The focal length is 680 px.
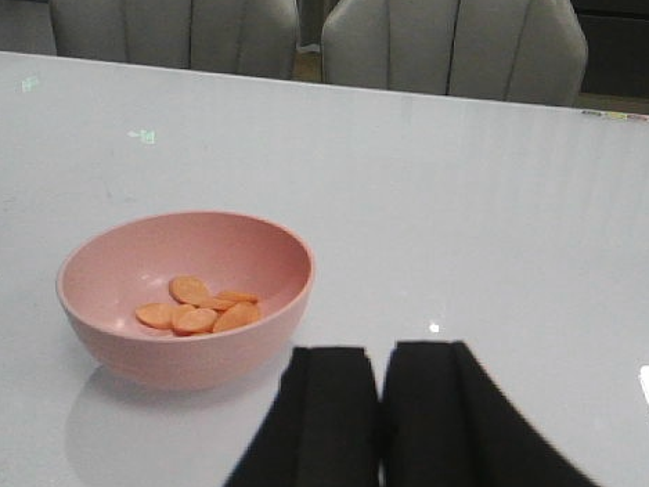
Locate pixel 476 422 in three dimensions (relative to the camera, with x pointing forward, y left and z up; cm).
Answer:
(9.3, -2.1, -2.4)

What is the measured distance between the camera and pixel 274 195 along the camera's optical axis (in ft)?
1.96

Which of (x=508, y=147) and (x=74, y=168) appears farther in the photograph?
(x=508, y=147)

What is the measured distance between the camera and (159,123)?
2.437ft

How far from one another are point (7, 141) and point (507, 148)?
1.653 feet

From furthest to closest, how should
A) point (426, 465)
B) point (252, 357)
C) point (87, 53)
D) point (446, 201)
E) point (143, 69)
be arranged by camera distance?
point (87, 53) → point (143, 69) → point (446, 201) → point (252, 357) → point (426, 465)

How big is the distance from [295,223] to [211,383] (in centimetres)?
23.0

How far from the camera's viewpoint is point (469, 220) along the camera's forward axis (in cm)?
56.8

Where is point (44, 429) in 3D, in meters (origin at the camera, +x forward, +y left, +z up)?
(0.350, 0.136, -0.091)

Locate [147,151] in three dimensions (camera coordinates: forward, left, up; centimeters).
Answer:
(67.1, 17.1, 9.0)

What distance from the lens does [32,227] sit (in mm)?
526

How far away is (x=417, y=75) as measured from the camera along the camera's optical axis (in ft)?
4.30

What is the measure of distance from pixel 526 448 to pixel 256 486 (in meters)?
0.03

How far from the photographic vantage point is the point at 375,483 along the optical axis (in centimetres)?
8.7

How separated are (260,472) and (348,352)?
35 millimetres

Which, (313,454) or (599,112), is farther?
(599,112)

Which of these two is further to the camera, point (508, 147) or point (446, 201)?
point (508, 147)

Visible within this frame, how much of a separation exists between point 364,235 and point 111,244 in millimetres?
207

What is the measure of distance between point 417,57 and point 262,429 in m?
1.27

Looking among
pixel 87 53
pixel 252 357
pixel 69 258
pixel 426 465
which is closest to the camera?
pixel 426 465

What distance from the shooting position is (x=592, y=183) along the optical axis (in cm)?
65.2

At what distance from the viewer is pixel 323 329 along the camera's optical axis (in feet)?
1.40

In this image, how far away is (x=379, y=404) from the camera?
10.8 cm
